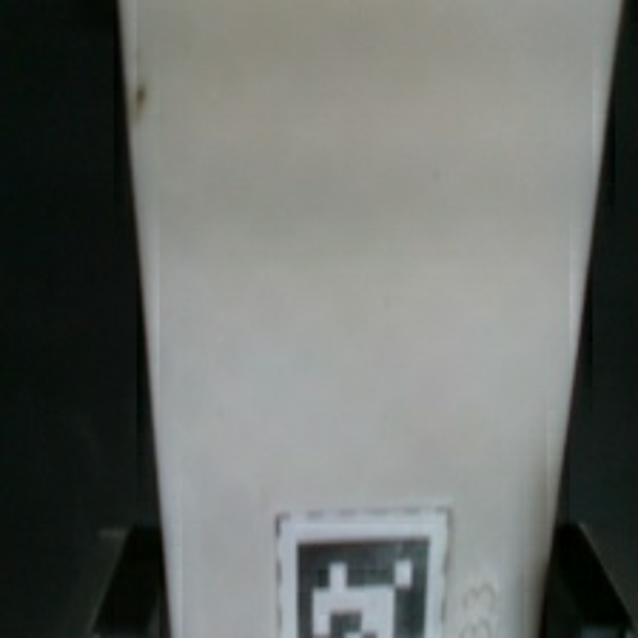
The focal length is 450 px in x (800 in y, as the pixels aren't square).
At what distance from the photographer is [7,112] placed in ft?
0.698

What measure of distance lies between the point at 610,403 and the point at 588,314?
0.038 metres

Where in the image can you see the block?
[343, 286]

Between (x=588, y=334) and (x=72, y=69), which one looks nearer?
(x=72, y=69)

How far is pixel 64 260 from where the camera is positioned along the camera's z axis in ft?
0.746

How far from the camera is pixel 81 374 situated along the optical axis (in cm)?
23.9

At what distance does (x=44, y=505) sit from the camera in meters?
0.250

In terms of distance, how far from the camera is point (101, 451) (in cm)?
24.8

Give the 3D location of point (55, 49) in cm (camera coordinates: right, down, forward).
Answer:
(-12.5, -6.9, 21.0)

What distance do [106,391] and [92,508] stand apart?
4.2 centimetres

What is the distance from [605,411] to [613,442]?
15mm

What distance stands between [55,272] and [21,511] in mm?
83

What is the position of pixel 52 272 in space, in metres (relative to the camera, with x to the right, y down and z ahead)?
(-0.137, -0.012, 0.228)

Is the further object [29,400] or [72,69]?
[29,400]

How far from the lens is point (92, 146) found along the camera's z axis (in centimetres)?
21.9

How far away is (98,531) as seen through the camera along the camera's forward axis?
0.255m

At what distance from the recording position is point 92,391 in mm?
241
